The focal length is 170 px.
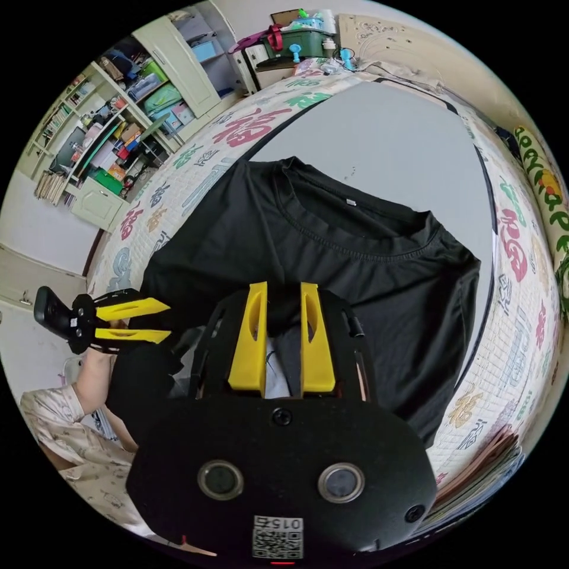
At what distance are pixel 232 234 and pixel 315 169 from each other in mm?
185

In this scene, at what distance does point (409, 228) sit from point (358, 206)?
0.09 m

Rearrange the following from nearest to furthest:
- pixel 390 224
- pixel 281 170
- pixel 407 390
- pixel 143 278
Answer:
1. pixel 407 390
2. pixel 390 224
3. pixel 281 170
4. pixel 143 278

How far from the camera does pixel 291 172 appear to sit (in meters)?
0.26

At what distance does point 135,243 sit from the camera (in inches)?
15.28

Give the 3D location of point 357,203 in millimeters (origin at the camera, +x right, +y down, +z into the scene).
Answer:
(115, -131, 223)

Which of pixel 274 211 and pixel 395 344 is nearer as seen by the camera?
pixel 395 344

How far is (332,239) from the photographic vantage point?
0.749 feet

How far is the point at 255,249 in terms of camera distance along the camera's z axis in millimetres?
254

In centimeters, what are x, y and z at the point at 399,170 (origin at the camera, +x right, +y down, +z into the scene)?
(23.0, -23.1, 23.0)

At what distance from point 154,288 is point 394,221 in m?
0.45

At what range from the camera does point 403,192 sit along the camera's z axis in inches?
8.68

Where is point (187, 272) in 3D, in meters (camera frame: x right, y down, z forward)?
(-0.175, -0.030, 0.278)

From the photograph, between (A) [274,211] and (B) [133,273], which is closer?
(A) [274,211]

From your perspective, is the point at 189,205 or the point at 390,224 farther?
the point at 189,205

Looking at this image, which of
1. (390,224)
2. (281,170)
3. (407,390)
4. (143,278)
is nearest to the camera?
(407,390)

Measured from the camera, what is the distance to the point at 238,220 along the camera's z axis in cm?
27.3

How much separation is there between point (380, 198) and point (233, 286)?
273 millimetres

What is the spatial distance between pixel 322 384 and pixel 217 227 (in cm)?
30.0

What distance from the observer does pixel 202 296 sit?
0.26m

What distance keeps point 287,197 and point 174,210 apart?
31.3 centimetres

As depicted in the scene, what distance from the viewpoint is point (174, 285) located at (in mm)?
280

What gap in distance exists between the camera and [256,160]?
12.41 inches
